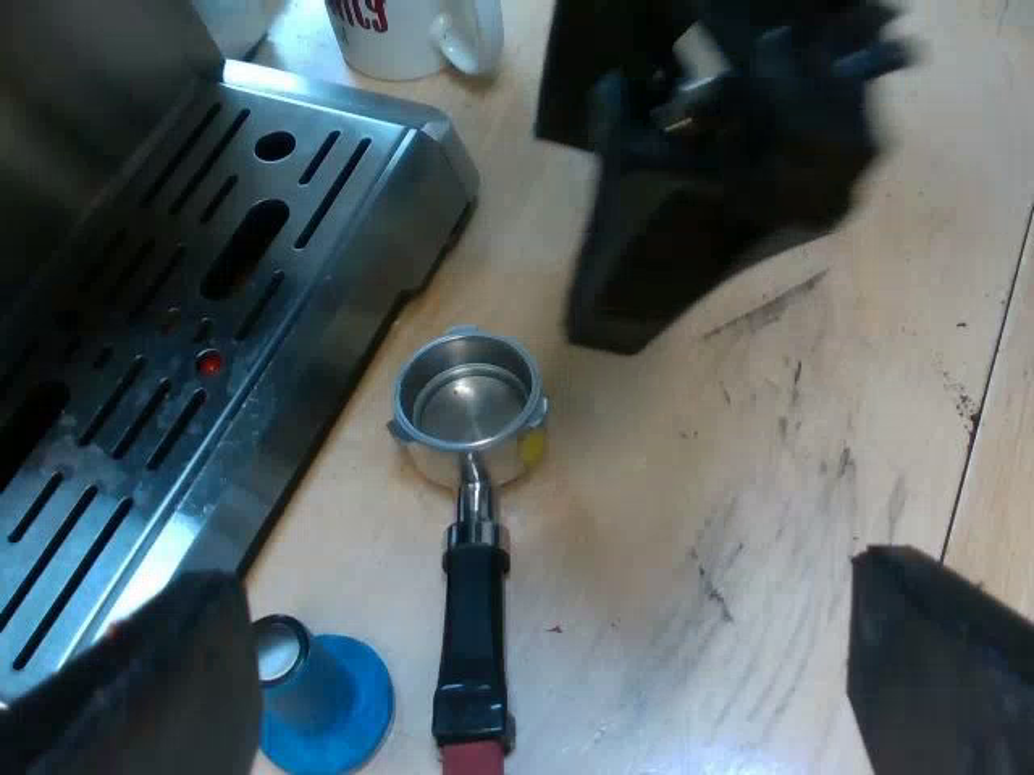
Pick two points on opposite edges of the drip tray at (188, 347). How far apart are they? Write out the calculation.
Real span: about 13.3 cm
Opposite edges: (36, 288), (306, 462)
Span in the image = sqrt((306 - 36)^2 + (462 - 288)^2) = 321 px
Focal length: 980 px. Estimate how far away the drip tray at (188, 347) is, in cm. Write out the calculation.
Distance from the camera = focal length * real span / span in the image = 980 * 13.3 / 321 = 40.6 cm
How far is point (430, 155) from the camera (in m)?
0.431
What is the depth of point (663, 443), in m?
0.403
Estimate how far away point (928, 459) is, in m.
0.389
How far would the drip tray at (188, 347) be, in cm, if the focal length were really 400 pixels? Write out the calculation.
Distance from the camera = focal length * real span / span in the image = 400 * 13.3 / 321 = 16.6 cm
